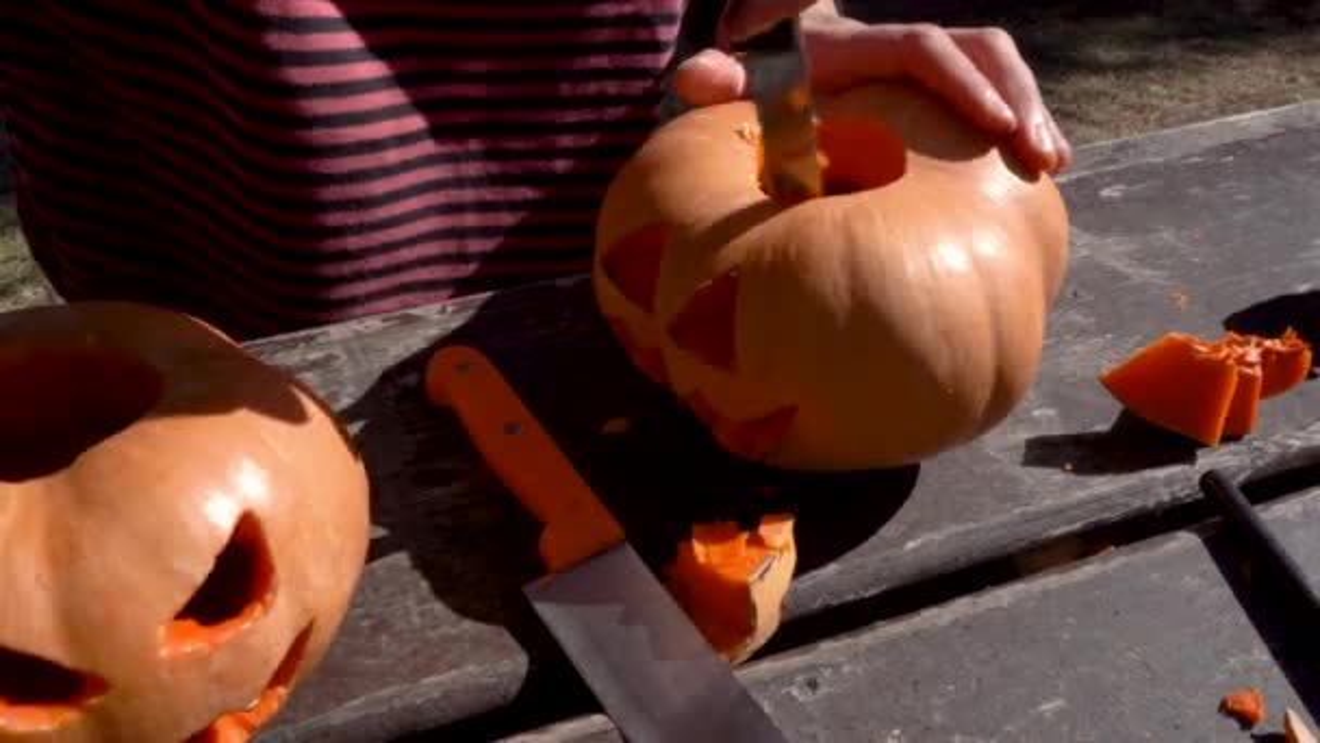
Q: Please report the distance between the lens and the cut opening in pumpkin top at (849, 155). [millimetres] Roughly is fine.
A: about 1188 millimeters
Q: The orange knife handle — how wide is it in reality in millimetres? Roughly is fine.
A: about 31 millimeters
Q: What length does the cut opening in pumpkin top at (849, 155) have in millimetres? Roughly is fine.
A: about 76 millimeters
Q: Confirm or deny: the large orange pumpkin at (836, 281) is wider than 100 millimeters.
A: yes
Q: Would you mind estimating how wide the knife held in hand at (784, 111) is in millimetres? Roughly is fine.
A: about 27 millimeters
